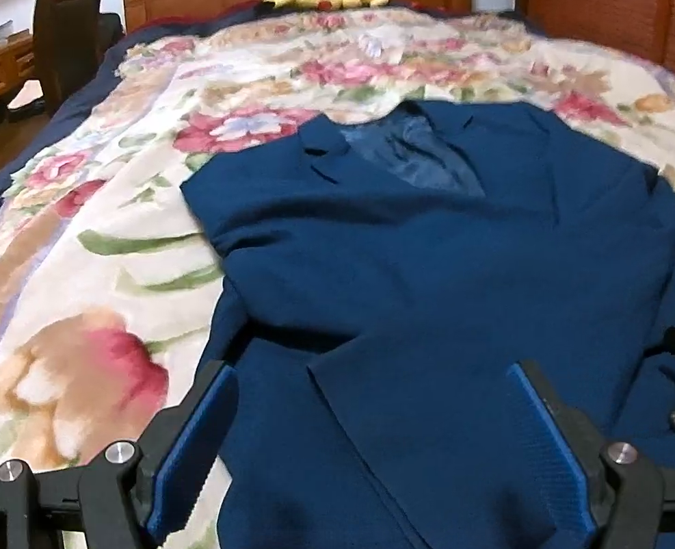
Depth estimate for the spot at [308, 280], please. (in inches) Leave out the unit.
9.7

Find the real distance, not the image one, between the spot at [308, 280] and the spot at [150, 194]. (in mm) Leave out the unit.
248

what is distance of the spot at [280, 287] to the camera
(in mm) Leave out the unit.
241

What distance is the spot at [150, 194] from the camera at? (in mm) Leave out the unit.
399

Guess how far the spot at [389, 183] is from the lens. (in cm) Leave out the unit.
38.8

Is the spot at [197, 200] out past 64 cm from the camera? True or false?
False.

